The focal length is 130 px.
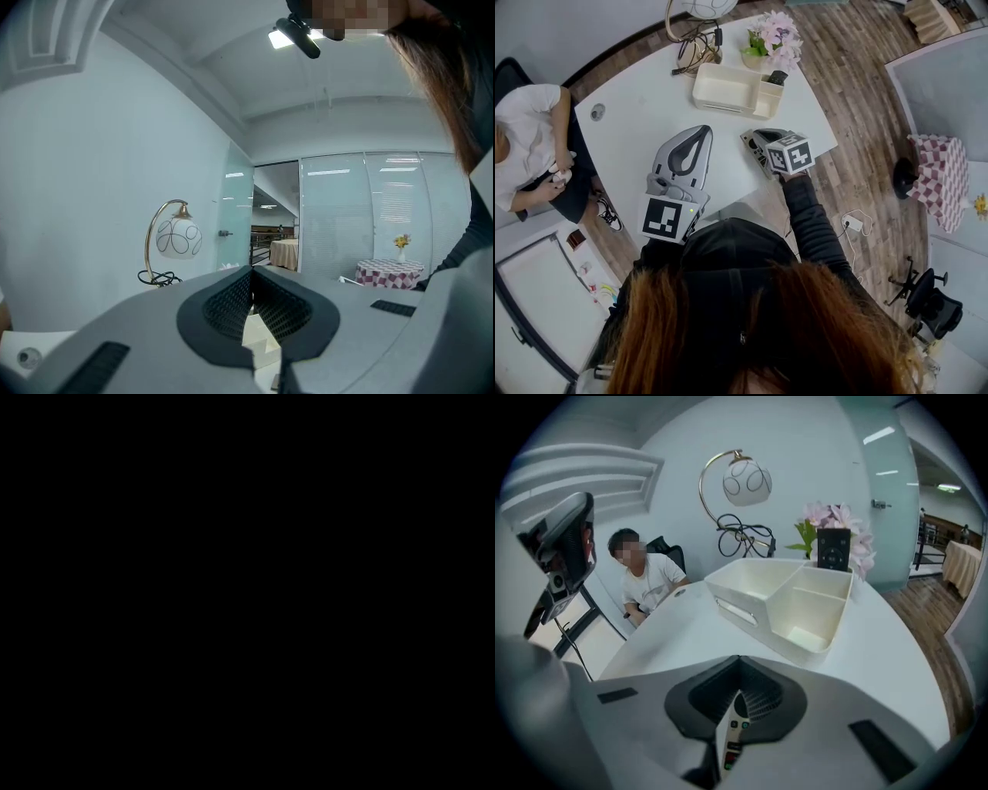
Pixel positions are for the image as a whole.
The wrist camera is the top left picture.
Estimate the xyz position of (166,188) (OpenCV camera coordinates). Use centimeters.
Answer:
(-71.7, -8.3, 109.4)

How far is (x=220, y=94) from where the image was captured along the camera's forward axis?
6.574 ft

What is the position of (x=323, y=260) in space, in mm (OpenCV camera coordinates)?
(1098, 896, 1602)

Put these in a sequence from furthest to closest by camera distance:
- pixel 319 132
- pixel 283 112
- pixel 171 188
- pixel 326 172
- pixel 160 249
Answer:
pixel 283 112 → pixel 319 132 → pixel 326 172 → pixel 171 188 → pixel 160 249

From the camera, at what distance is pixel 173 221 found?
13.11 inches

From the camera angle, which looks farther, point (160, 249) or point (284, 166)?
point (284, 166)

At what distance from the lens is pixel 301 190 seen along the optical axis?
6.655ft

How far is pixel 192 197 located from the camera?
1.346 m

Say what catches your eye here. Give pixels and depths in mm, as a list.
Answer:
- globe lamp (176,238): 308 mm

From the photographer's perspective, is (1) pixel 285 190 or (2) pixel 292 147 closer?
(2) pixel 292 147

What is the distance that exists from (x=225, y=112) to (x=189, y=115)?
1.097 m

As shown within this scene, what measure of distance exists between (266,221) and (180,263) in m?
2.961

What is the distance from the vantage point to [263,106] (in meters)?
2.296

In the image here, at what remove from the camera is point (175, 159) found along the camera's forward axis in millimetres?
1192

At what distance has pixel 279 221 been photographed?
361.8 cm

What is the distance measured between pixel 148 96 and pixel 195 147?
706mm

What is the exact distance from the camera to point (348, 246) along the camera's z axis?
1.487 meters

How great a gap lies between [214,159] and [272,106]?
5.243 ft
